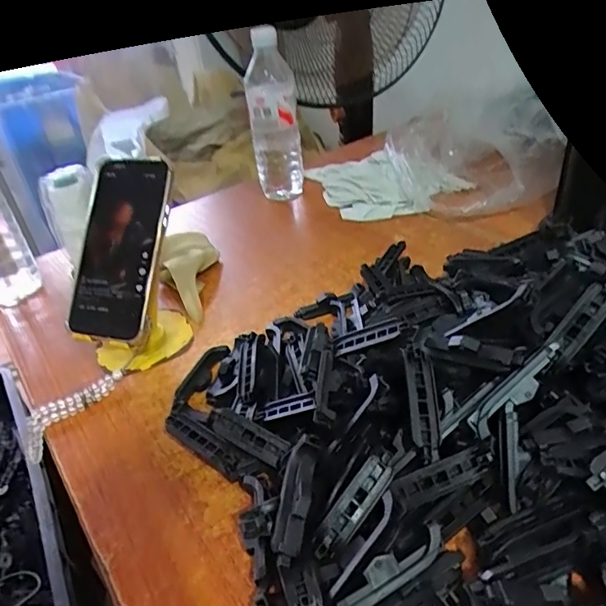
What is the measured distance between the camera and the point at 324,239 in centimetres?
64.7

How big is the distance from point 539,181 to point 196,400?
52.6 cm

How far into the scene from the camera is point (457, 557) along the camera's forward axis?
0.284 meters

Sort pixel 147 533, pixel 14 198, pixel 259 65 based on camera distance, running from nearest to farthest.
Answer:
pixel 147 533, pixel 259 65, pixel 14 198

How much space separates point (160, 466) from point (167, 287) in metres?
0.249

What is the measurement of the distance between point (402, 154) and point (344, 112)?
0.271 m

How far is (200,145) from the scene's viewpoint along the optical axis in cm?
110.0

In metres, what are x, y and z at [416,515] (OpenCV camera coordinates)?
(0.069, 0.129, 0.296)

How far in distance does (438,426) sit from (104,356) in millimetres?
318

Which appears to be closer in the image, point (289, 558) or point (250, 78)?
point (289, 558)

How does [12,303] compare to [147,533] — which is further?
[12,303]

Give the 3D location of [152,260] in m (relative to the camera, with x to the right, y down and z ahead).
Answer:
(-0.131, -0.037, 0.428)

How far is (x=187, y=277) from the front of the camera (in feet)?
1.691

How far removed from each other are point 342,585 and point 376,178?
0.576 meters

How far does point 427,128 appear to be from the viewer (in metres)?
0.826

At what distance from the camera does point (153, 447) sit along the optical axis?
0.381 metres

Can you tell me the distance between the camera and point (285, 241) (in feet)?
2.239

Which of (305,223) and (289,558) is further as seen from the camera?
(305,223)

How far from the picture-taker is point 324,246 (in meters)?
0.629

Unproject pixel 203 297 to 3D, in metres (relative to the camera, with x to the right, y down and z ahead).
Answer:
(-0.112, -0.006, 0.549)

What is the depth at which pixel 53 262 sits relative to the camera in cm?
63.8

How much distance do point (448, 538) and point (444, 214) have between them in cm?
42.6

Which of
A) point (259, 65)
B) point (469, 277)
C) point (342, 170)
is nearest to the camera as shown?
point (469, 277)
